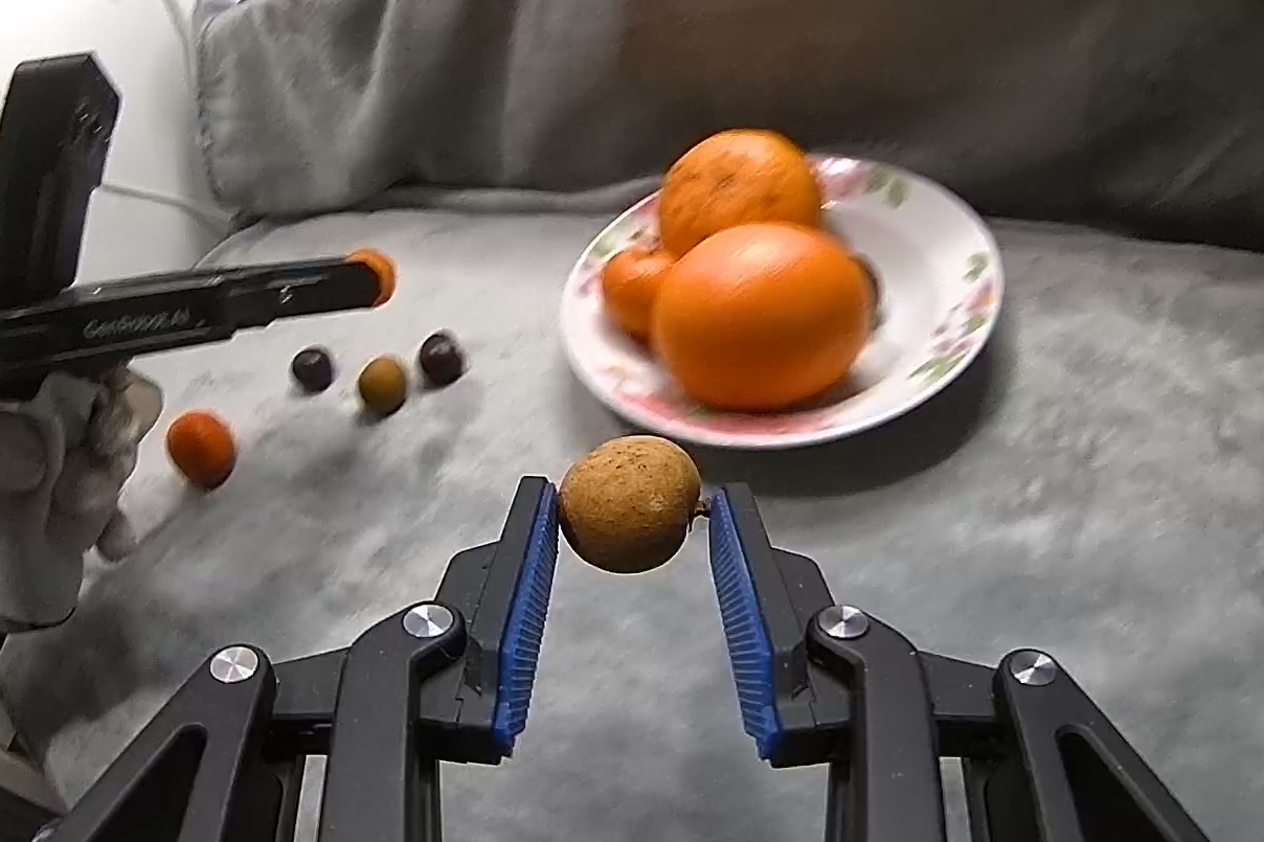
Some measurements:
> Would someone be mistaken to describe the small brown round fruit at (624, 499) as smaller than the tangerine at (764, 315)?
no
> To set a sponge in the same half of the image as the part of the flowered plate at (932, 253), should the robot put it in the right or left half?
right
